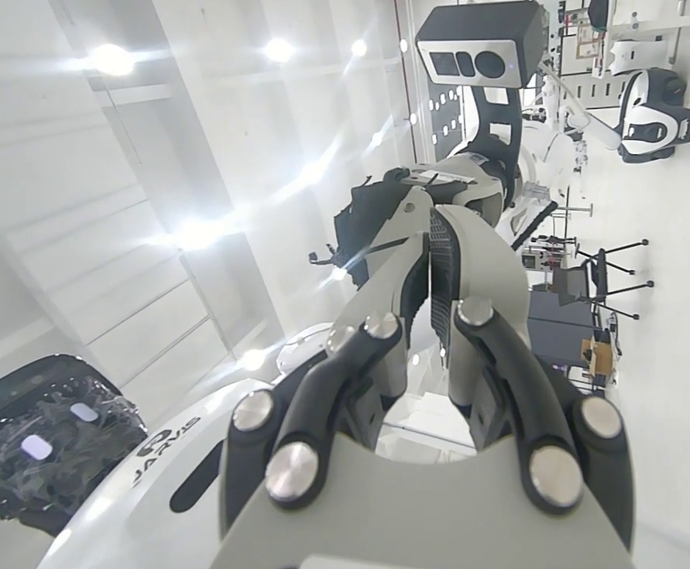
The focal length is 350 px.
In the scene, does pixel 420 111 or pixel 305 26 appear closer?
pixel 305 26

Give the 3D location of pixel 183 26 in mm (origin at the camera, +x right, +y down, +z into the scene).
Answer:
(-1385, -2291, 3135)

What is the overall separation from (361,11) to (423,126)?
2176 millimetres

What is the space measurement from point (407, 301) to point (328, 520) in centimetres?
5.0

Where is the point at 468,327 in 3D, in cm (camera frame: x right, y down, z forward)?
(2.9, 1.0, 7.8)

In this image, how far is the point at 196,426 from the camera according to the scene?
461mm

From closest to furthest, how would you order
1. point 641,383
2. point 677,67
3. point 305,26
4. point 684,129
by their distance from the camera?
point 684,129 < point 677,67 < point 641,383 < point 305,26

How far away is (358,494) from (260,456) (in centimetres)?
2.0

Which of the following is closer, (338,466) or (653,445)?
(338,466)

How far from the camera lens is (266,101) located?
3.853 metres

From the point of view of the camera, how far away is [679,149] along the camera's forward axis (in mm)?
1853

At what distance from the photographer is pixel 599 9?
1.568m

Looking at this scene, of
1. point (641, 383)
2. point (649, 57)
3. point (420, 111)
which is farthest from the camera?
point (420, 111)

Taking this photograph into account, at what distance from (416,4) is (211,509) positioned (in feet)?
23.876

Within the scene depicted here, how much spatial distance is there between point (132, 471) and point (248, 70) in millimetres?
4085

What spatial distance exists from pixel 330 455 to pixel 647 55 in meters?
3.605

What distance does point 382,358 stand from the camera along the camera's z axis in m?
0.084

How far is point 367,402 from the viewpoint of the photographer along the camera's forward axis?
0.282 ft

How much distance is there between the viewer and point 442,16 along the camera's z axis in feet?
0.546

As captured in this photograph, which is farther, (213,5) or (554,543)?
(213,5)

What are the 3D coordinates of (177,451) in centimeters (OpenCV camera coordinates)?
(-15.9, 16.4, 43.9)

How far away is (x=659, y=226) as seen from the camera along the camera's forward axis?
2248mm

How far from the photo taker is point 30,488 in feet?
1.869
